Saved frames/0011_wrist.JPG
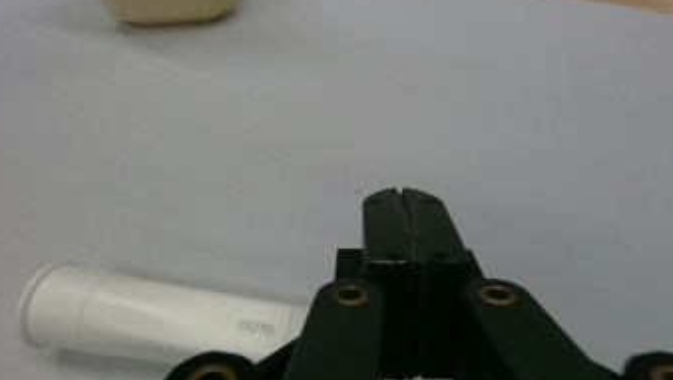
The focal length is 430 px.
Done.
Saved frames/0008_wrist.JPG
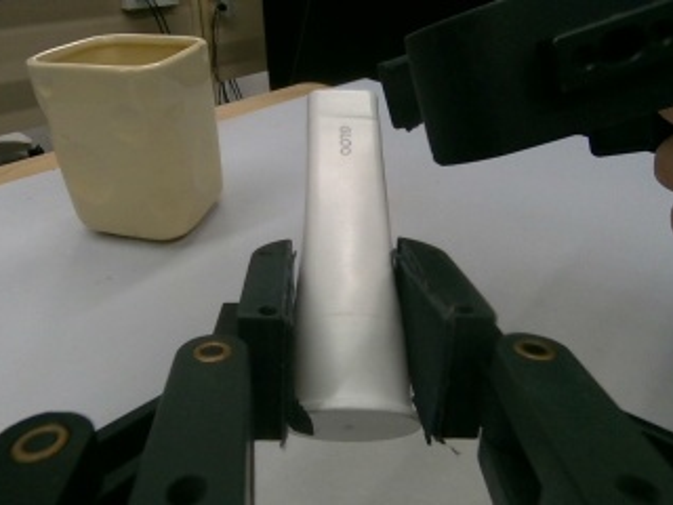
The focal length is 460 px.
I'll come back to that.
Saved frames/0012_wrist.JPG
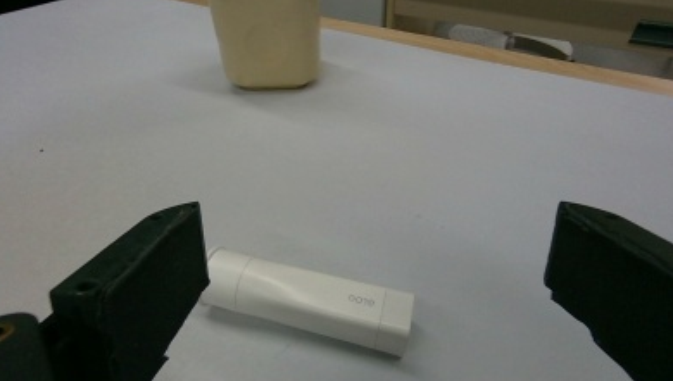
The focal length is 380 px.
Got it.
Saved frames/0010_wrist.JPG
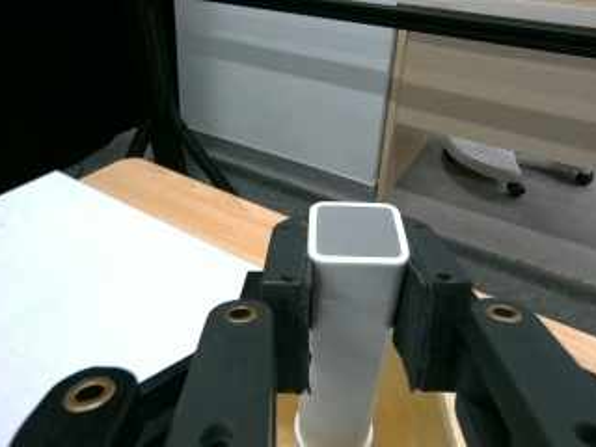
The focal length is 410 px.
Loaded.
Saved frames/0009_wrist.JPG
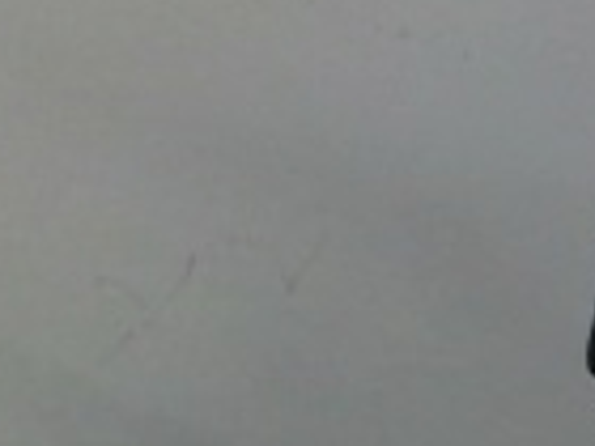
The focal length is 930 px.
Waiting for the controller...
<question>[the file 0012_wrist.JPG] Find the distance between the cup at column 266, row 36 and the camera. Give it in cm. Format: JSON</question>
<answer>{"answer_cm": 28.7}</answer>
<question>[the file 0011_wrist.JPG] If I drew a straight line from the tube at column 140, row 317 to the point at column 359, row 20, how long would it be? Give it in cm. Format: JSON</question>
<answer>{"answer_cm": 22.7}</answer>
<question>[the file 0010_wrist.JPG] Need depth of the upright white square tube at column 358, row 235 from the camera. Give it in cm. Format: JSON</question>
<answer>{"answer_cm": 9.2}</answer>
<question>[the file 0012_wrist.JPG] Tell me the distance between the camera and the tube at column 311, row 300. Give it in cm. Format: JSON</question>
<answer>{"answer_cm": 14.8}</answer>
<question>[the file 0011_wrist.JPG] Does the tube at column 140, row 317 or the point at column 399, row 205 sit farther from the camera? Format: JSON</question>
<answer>{"answer": "tube at column 140, row 317"}</answer>
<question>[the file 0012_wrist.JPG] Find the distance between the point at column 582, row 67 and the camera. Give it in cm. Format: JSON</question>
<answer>{"answer_cm": 39.3}</answer>
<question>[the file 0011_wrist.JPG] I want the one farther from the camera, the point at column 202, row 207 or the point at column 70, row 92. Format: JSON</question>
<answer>{"answer": "point at column 70, row 92"}</answer>
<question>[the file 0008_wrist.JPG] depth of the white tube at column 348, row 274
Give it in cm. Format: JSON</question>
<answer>{"answer_cm": 8.3}</answer>
